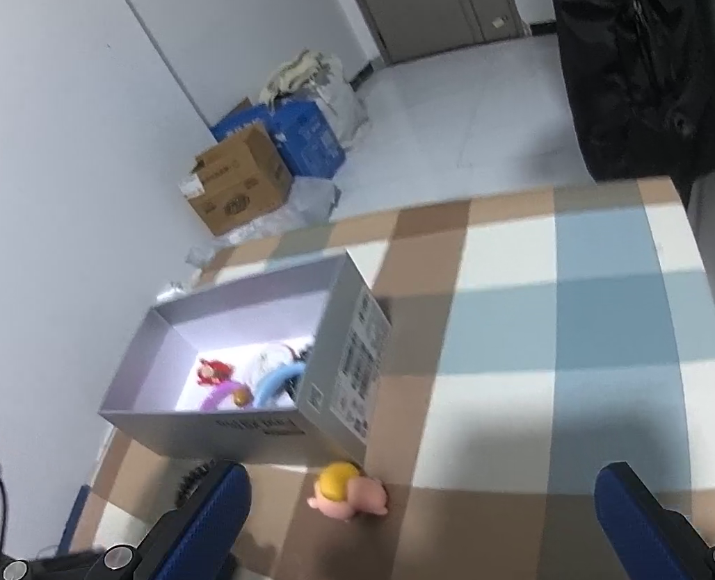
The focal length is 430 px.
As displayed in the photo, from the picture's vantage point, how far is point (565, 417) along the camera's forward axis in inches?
6.69

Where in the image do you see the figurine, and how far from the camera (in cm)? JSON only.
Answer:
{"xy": [348, 495], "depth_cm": 17.4}

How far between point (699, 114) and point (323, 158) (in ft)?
4.13

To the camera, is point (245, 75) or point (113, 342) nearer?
point (113, 342)

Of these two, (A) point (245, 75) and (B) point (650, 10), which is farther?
(A) point (245, 75)

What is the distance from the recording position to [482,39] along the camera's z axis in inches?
81.48

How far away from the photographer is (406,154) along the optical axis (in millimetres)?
1393

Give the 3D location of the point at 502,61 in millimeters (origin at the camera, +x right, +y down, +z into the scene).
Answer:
(634, -1112, 1751)

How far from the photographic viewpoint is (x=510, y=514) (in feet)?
0.50

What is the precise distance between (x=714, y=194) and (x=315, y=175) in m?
1.20

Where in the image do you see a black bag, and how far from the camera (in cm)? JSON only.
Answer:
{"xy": [628, 12], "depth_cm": 26.0}

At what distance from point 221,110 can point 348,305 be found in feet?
4.71

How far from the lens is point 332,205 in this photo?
1.31 m

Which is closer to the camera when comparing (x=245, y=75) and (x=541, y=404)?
(x=541, y=404)

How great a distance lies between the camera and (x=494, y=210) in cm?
30.0

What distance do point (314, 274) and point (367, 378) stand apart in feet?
0.22

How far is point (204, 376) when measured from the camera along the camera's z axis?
28.8 centimetres

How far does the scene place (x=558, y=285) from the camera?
0.23m

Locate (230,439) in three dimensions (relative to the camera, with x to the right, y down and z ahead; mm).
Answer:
(-69, 76, 211)
